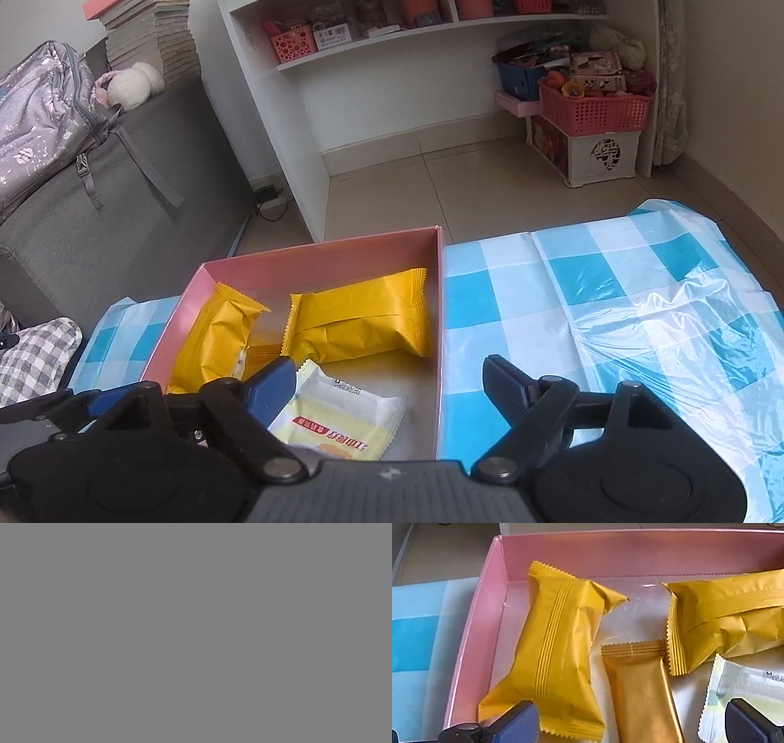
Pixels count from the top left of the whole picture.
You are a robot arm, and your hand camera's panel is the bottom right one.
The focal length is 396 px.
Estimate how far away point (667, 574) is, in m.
0.315
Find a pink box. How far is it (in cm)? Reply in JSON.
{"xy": [649, 540], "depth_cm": 29.5}
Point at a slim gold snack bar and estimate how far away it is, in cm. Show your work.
Position in the image: (652, 717)
Opposite edges: (615, 716), (675, 706)
Span in the image = sqrt((675 - 615)**2 + (716 - 706)**2) = 61 px
Real span ~ 3.4 cm
Depth = focal length * real span / span in the image = 396 * 3.4 / 61 = 22.1 cm
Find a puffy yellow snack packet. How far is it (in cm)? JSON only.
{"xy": [744, 616], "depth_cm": 24.0}
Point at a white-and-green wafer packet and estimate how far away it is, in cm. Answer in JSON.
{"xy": [770, 701], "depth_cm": 22.3}
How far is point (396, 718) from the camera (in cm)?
20.9
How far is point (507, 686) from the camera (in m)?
0.203
